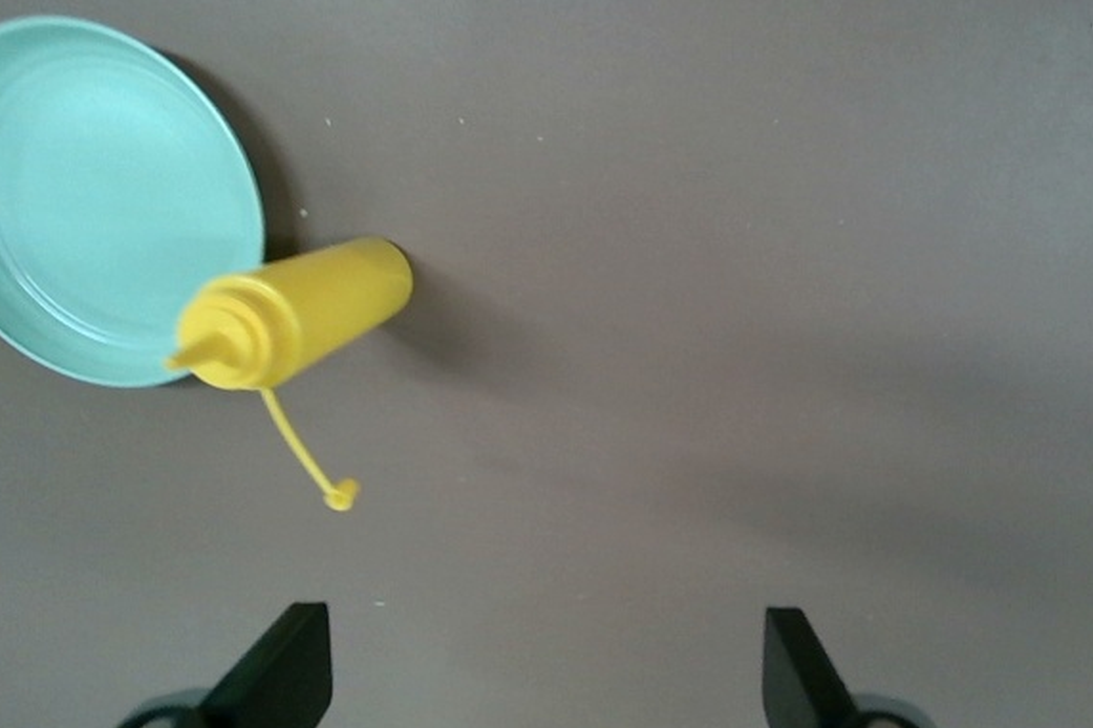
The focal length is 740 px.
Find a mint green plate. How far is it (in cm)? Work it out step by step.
Pixel: (121, 180)
Endpoints: (125, 35), (125, 385)
Size in the image = 385 − 35 = 350 px
Real size ≈ 19.3 cm
Depth = focal length × real size ÷ size in the image = 740 × 19.3 ÷ 350 = 40.8 cm
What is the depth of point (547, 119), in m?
0.39
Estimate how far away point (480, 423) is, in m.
0.44
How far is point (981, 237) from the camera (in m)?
0.39
